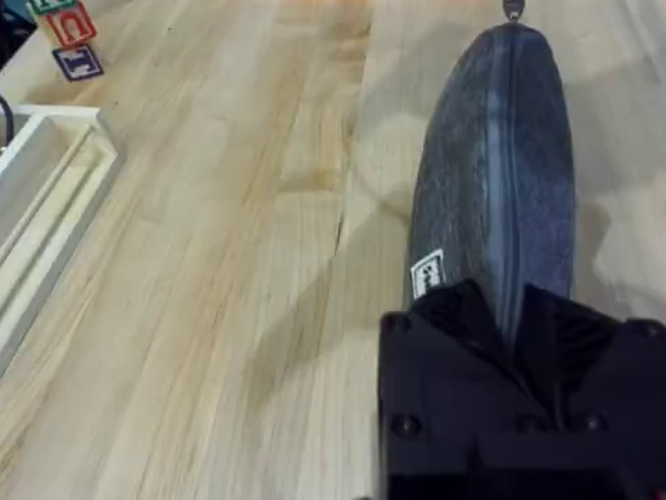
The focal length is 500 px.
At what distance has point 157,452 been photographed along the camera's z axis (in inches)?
9.53

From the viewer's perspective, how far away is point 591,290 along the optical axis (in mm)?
267

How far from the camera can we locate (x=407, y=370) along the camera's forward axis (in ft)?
0.388

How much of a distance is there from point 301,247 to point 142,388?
0.374 ft

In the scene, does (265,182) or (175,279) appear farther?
(265,182)

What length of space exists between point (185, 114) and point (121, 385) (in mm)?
217

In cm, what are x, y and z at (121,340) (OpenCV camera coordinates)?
(-11.4, 4.9, 28.1)

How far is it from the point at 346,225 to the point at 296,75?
0.166 metres

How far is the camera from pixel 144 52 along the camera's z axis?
0.456 meters

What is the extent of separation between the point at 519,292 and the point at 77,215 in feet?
0.928

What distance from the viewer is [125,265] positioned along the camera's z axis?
0.313m

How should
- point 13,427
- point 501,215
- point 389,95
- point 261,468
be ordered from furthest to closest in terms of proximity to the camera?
point 389,95 > point 13,427 > point 261,468 > point 501,215

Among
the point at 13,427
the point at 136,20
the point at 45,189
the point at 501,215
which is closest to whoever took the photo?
the point at 501,215

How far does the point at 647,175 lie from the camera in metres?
0.312

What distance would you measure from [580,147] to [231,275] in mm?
245

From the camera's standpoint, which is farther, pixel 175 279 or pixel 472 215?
pixel 175 279

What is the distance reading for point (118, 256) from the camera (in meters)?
0.318

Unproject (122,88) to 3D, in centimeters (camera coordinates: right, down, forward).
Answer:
(-17.0, -13.2, 42.6)

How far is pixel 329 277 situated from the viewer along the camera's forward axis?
29.2cm

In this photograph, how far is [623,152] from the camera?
327mm

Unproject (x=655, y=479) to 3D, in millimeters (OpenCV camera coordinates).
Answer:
(55, 39, 82)

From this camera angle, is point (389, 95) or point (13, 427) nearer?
point (13, 427)

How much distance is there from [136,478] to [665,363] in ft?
0.727
